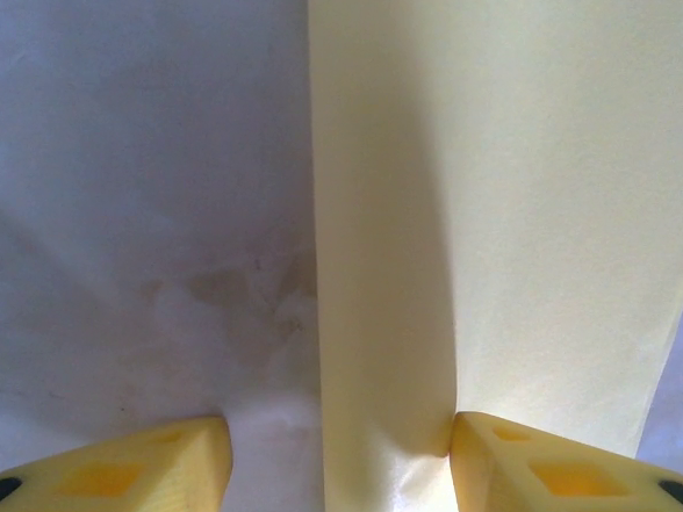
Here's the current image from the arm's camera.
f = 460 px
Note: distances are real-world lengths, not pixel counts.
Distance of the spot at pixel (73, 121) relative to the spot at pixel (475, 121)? That's roughly 63 mm.
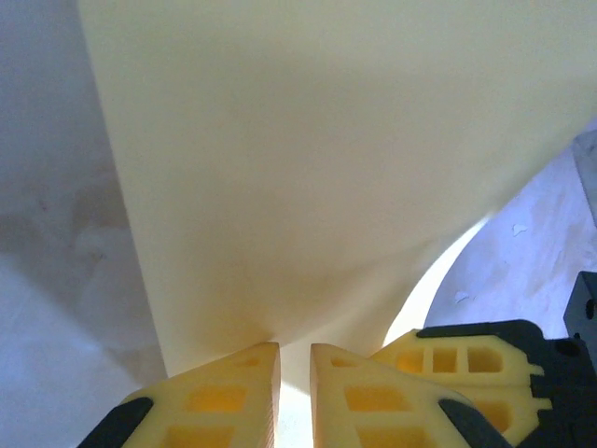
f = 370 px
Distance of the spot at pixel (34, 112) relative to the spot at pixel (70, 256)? That's roughly 27 mm.
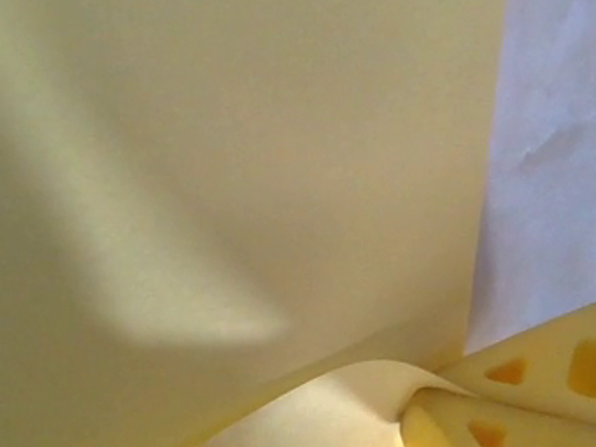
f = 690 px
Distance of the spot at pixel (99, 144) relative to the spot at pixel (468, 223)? That's roughly 67 mm.
